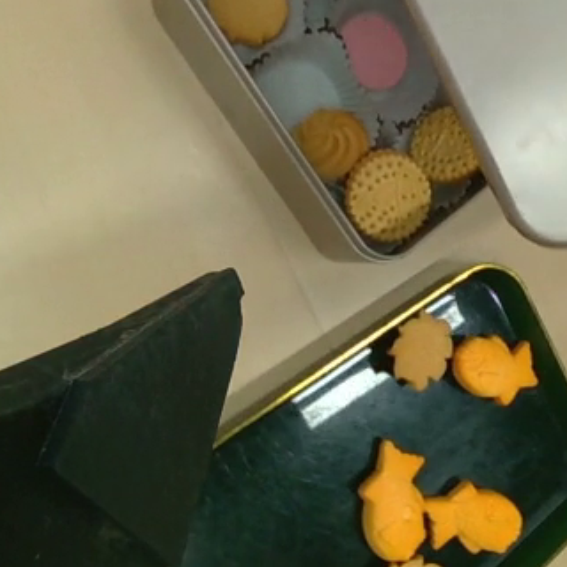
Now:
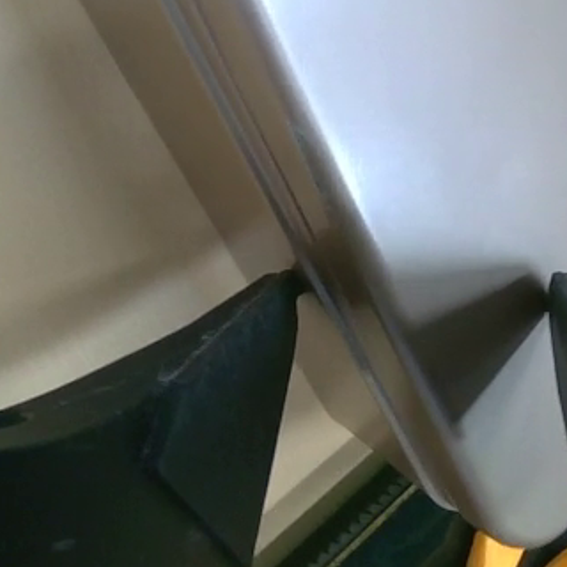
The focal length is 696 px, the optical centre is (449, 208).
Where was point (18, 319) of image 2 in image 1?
[103, 260]
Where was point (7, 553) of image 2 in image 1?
on the gripper
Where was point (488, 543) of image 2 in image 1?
[391, 453]
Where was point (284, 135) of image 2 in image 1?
moved
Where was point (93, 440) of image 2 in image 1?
on the gripper
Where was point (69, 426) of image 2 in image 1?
on the gripper
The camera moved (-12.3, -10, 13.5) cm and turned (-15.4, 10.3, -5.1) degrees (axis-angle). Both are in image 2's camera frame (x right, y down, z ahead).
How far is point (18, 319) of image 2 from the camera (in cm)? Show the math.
Same point in image 1: (103, 260)
Lens distortion: too large to triangulate
Estimated depth ≈ 14.9 cm
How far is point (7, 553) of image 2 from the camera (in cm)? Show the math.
Same point in image 1: it moves with the camera, so can't triangulate
Estimated depth ≈ 5.6 cm
